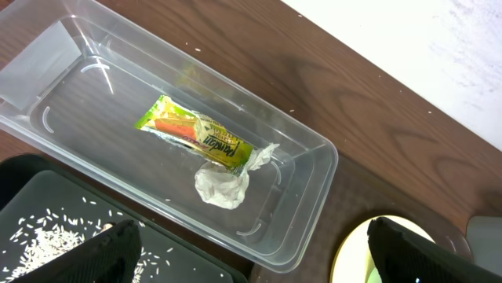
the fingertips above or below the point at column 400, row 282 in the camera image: above
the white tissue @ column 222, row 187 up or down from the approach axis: down
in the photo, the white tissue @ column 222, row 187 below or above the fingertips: above
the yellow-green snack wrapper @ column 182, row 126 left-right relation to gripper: left
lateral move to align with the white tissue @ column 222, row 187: left 3.3cm
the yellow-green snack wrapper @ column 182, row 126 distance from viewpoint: 30.1cm
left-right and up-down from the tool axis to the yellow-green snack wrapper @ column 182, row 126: left 8.3cm, down 4.3cm
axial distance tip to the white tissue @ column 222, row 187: 16.3cm
